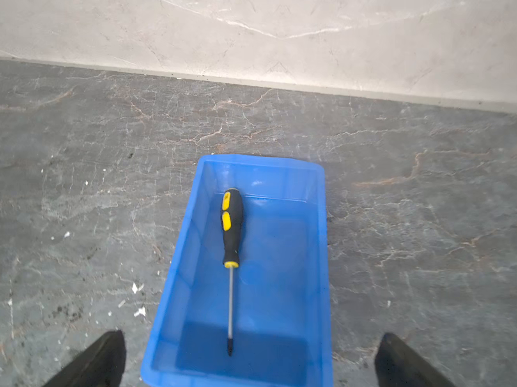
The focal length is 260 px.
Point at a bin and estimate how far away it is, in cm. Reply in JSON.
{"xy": [324, 284], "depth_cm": 20.7}
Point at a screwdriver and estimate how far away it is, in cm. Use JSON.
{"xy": [232, 244], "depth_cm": 27.0}
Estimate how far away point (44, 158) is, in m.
0.37
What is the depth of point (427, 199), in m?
0.32
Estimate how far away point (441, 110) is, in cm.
39.5
